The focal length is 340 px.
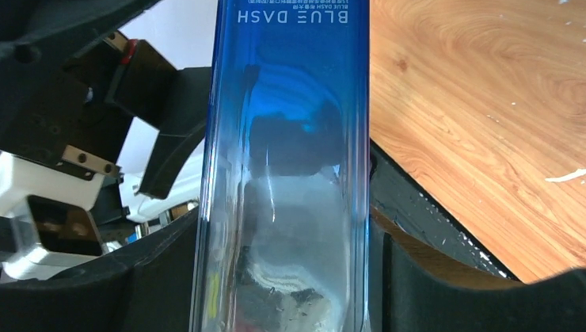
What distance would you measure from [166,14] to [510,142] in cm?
59.2

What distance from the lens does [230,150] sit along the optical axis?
119mm

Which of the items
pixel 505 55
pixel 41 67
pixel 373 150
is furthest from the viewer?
pixel 373 150

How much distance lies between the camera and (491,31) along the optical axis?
0.982ft

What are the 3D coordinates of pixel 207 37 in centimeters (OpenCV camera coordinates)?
(-17.1, -25.8, 68.3)

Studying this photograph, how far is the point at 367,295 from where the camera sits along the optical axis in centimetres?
10.9

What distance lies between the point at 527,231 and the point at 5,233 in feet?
1.253

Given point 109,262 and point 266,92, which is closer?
point 109,262

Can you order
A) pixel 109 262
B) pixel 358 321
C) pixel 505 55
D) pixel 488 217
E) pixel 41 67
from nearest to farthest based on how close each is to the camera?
pixel 109 262
pixel 358 321
pixel 41 67
pixel 505 55
pixel 488 217

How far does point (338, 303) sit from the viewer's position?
0.354ft

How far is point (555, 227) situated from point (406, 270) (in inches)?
11.08

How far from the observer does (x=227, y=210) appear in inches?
4.51

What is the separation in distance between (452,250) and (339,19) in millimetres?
342

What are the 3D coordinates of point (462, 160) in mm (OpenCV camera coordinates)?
(177, -6, 353)

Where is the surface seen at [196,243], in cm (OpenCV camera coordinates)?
(-3.2, 2.6, 11.4)

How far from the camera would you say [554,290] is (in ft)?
0.123

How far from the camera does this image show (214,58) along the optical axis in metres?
0.127

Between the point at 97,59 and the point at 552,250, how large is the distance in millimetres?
380

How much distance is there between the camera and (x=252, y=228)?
11.3 centimetres

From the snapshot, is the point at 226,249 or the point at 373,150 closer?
the point at 226,249

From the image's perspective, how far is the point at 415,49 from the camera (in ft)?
1.258

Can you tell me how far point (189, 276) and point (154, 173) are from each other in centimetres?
14.8

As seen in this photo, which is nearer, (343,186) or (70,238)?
(343,186)
